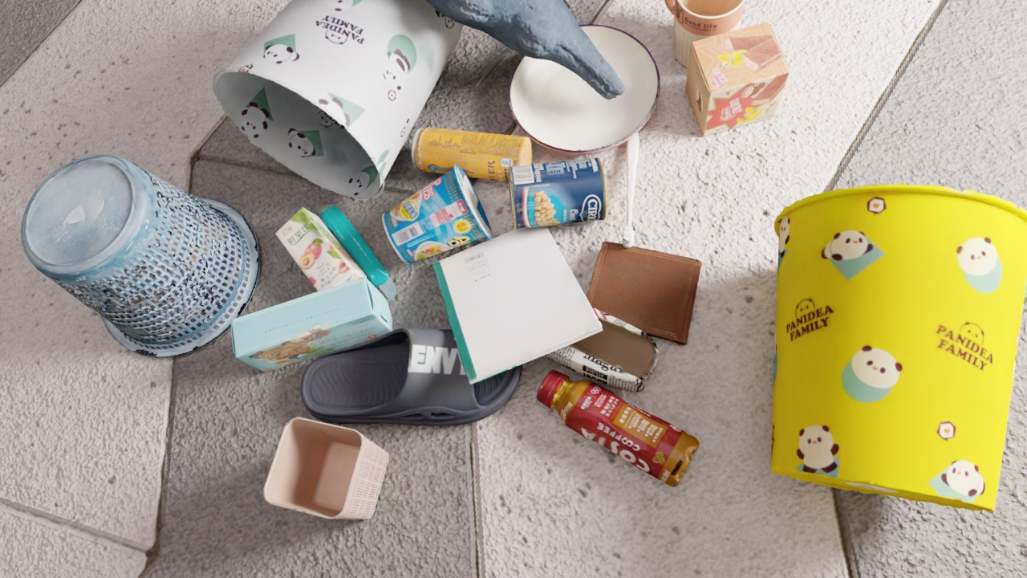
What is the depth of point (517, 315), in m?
0.827
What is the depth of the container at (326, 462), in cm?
79.2
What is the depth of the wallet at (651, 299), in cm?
85.0
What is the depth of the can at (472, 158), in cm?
93.2
